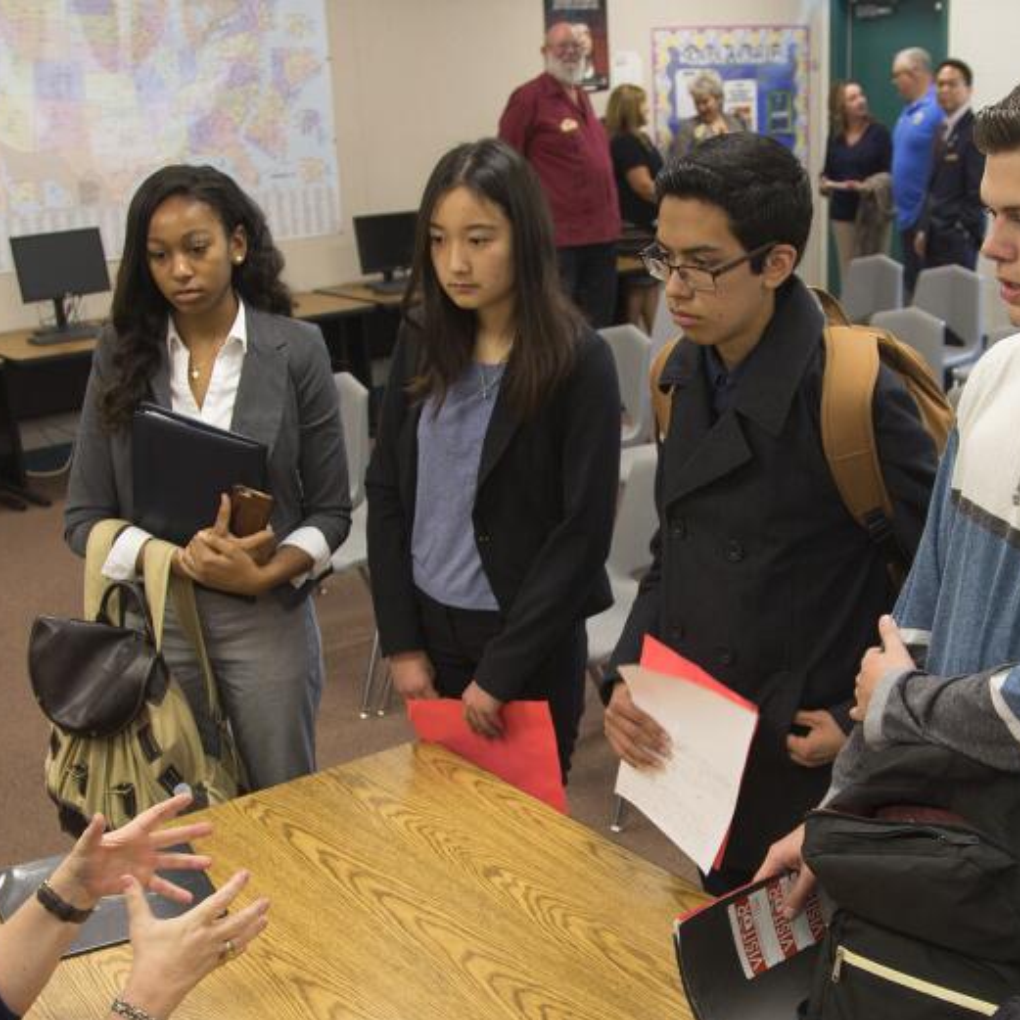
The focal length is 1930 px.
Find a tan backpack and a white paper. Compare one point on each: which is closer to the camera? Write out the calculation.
Tan backpack: at (124, 699), depth ≈ 297.9 cm
White paper: at (688, 762), depth ≈ 262.7 cm
Depths: 262.7 < 297.9
Answer: white paper
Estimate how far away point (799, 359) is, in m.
2.639
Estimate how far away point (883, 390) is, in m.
2.621
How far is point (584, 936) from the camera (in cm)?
251.8
